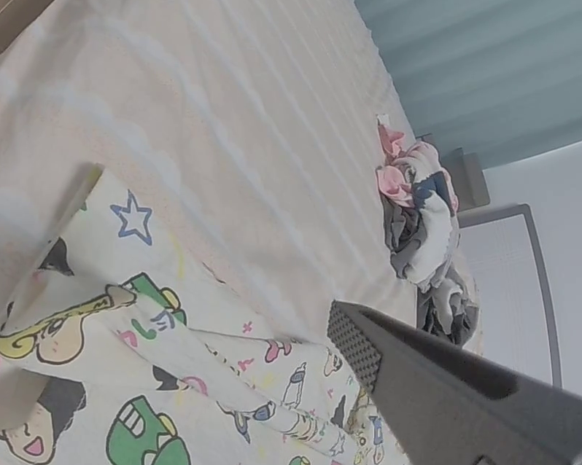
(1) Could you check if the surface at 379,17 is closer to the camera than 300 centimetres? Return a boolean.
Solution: True
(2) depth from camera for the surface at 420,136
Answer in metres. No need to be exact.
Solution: Approx. 2.09 metres
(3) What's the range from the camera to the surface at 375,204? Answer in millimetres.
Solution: Approx. 686 millimetres
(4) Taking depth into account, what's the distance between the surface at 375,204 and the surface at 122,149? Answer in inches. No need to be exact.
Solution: Approx. 22 inches
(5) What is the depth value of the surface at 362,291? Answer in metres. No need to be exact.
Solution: Approx. 0.53 metres
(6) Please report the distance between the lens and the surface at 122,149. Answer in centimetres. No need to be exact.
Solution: Approx. 19 centimetres
